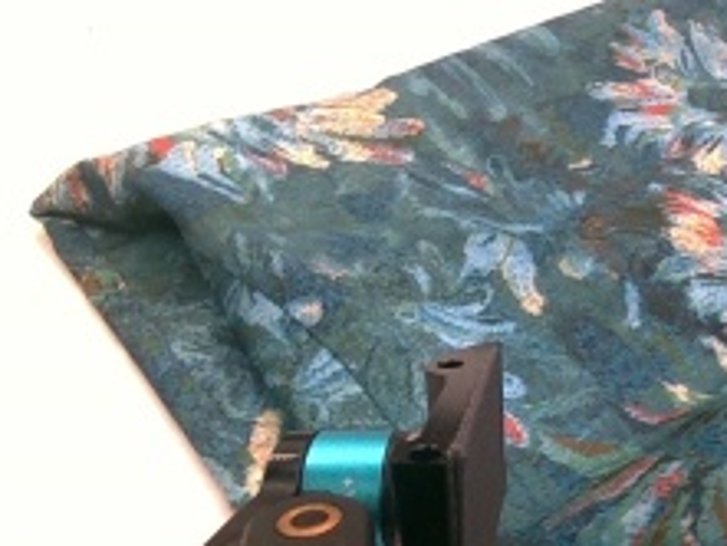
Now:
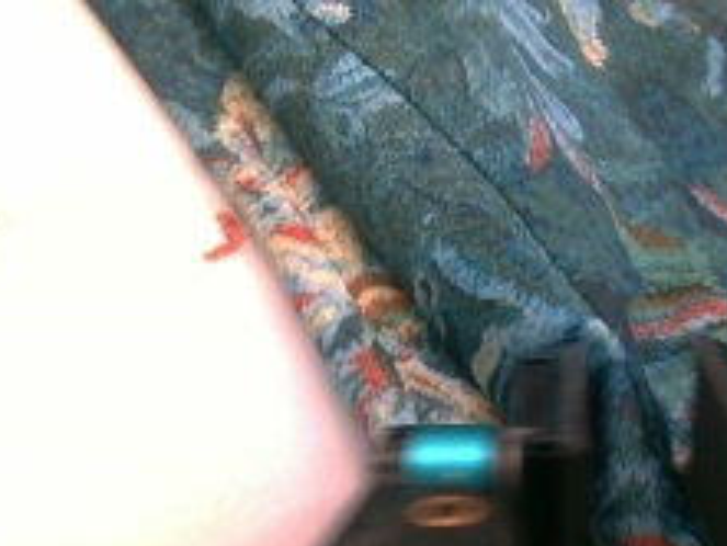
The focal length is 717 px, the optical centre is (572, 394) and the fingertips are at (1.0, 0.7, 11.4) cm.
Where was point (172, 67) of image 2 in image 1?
[208, 424]
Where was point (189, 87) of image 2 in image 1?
[222, 442]
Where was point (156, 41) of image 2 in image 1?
[194, 400]
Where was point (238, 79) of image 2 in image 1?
[264, 425]
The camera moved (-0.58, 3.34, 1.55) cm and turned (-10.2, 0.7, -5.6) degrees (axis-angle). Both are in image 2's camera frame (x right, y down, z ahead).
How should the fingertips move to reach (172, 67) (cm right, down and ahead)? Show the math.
Match in image 1: (208, 424)
Lens distortion: small
Corrected for the turn = (208, 424) rotated by (10.2, -0.7, 5.6) degrees = (197, 259)
Parallax in y = 259 − 67 = 192 px
Pixels from centre = 259 − 394 = -135 px
Depth = (focal length × move down − pixels from centre × move ahead) ÷ parallax = (717 × 3.34 − (-135) × 1.55) ÷ 192 = (2394.78 − (-209.25)) ÷ 192 = 2604.03 ÷ 192 = 13.6 cm
Right of the camera = (x − centre x) × depth ÷ focal length = (172 − 572) × 13.6 ÷ 717 = -7.6 cm
Down from the camera = (y − centre y) × depth ÷ focal length = (67 − 394) × 13.6 ÷ 717 = -6.2 cm
From the fingertips = (right, down, depth) − fingertips = (-7.6, -6.2, 13.6) − (1.0, 0.7, 11.4) = (-8.6, -6.9, 2.2) cm
Between the fingers? no
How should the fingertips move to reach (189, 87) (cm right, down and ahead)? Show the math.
Match in image 1: (222, 442)
Lens distortion: small
Corrected for the turn = (222, 442) rotated by (10.2, -0.7, 5.6) degrees = (211, 279)
Parallax in y = 279 − 87 = 192 px
Pixels from centre = 279 − 394 = -115 px
Depth = (focal length × move down − pixels from centre × move ahead) ÷ parallax = (717 × 3.34 − (-115) × 1.55) ÷ 192 = (2394.78 − (-178.25)) ÷ 192 = 2573.03 ÷ 192 = 13.4 cm
Right of the camera ≈ -7.3 cm
Down from the camera ≈ -5.8 cm
From the fingertips = (right, down, depth) − fingertips = (-7.3, -5.8, 13.4) − (1.0, 0.7, 11.4) = (-8.3, -6.5, 2.0) cm
Between the fingers? no
